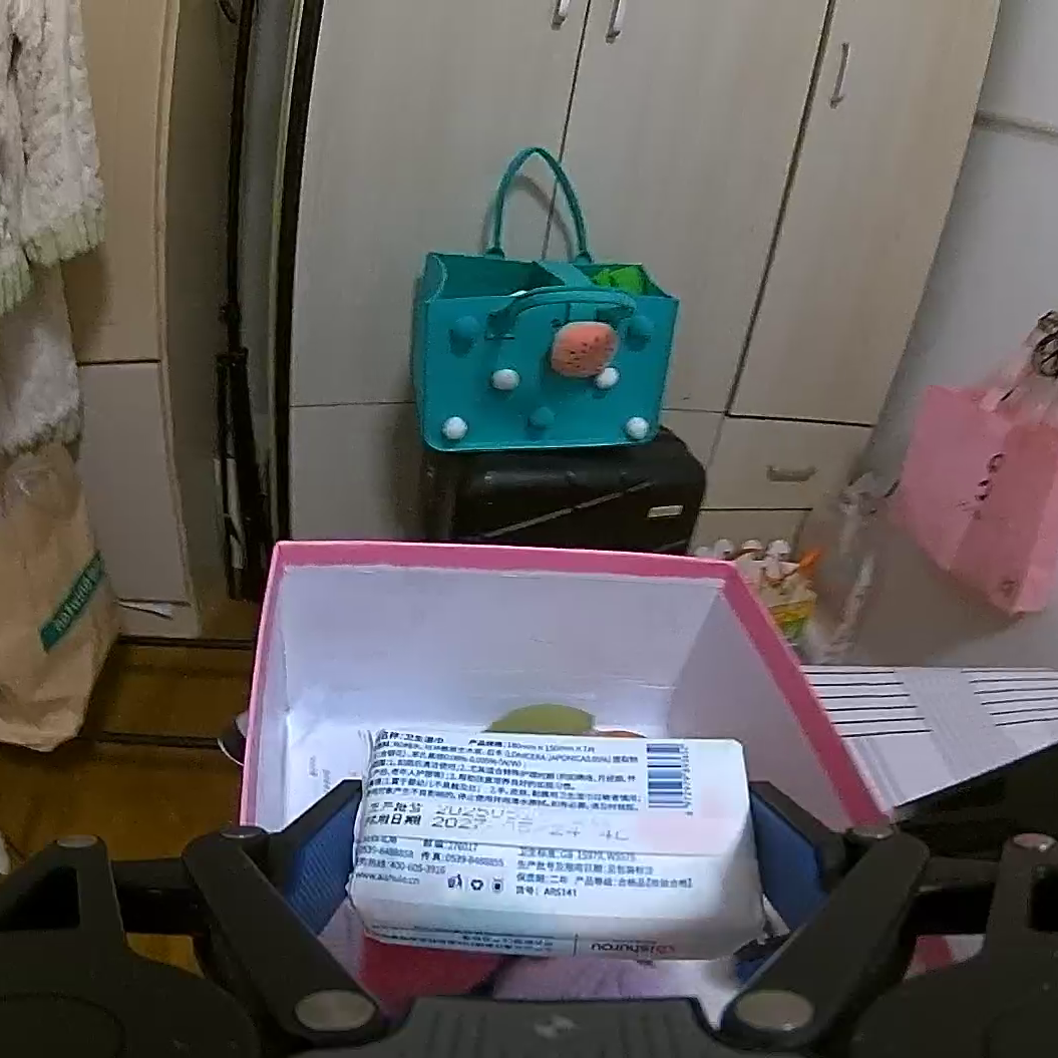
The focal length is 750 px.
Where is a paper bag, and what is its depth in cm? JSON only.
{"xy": [10, 623], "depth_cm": 72.5}
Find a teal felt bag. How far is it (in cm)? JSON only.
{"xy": [547, 352], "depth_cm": 78.2}
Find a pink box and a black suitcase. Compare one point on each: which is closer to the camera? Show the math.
Pink box: at (501, 563), depth ≈ 30.3 cm
Black suitcase: at (562, 492), depth ≈ 86.4 cm
Comparison: 30.3 < 86.4
Answer: pink box
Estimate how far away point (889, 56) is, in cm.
77.6
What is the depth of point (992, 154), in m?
0.892
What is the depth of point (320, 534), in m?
1.052
